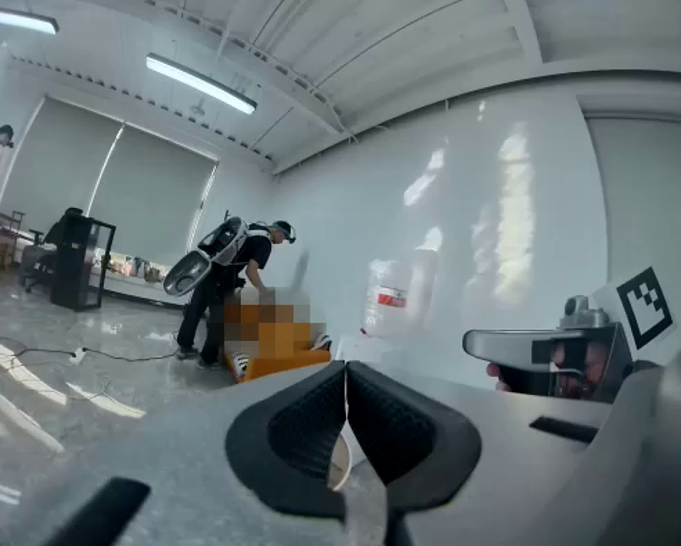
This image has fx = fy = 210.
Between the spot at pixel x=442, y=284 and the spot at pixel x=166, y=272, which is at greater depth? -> the spot at pixel x=166, y=272
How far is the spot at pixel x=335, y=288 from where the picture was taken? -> around 1.84 meters
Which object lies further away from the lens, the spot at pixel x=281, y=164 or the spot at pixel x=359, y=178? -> the spot at pixel x=281, y=164
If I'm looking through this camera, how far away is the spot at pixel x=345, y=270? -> around 1.80 meters
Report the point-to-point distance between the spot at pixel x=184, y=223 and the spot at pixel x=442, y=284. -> around 3.64 meters
